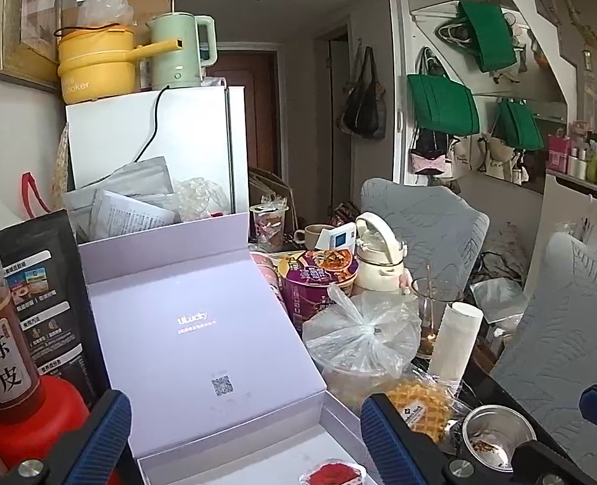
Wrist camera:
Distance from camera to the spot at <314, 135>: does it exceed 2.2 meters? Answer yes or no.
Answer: Yes.
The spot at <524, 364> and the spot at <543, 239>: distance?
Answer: My estimate is 1.22 meters.
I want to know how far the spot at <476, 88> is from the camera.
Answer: The camera is 2.06 meters from the spot at <476, 88>.
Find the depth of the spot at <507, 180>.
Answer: Depth: 2.02 meters.
